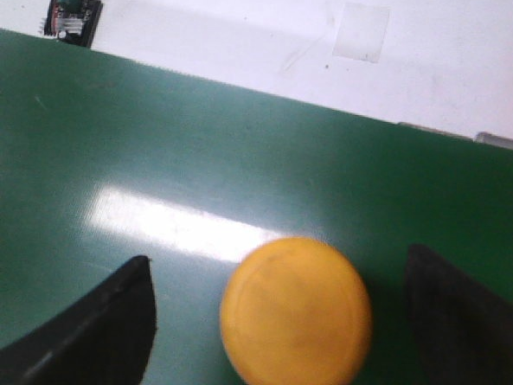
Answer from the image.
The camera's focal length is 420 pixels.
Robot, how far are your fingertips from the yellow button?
Roughly 14 mm
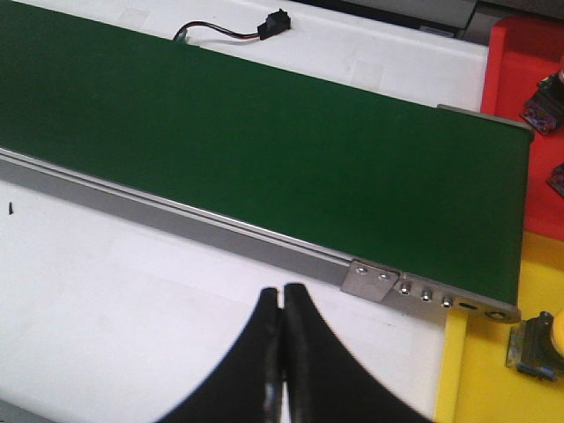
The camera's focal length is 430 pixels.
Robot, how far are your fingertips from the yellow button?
Roughly 234 mm
